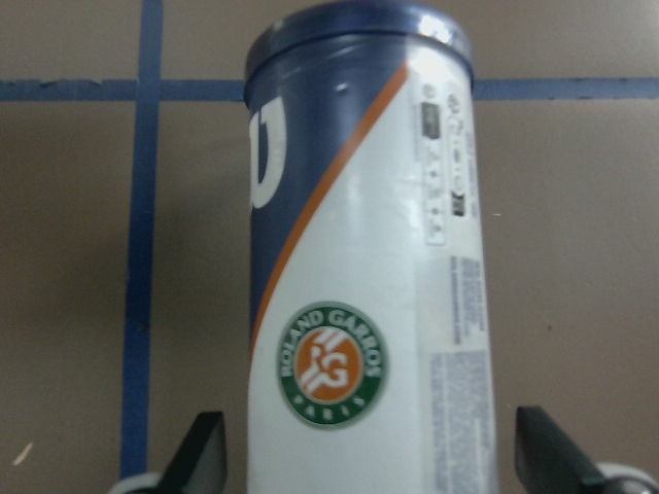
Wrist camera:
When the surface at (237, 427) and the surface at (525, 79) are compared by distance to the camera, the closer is the surface at (237, 427).
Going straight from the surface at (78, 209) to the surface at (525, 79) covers 7.9 inches.
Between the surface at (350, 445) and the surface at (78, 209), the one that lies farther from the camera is the surface at (78, 209).
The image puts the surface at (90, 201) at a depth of 7.8 inches.
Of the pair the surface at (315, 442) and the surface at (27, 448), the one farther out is the surface at (27, 448).
